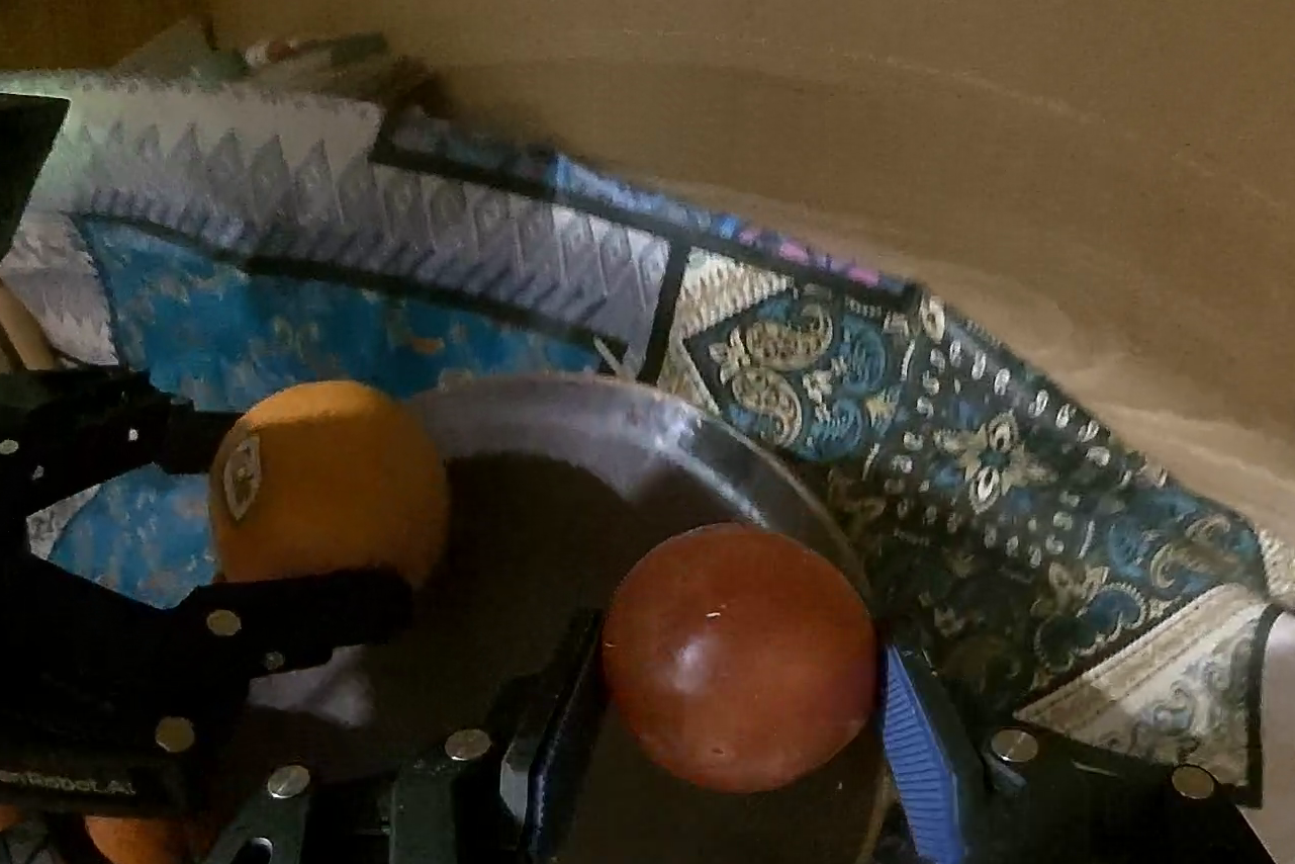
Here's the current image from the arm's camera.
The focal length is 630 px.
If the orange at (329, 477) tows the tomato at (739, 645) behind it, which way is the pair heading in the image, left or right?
left
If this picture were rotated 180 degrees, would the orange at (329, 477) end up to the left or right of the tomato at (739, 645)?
right
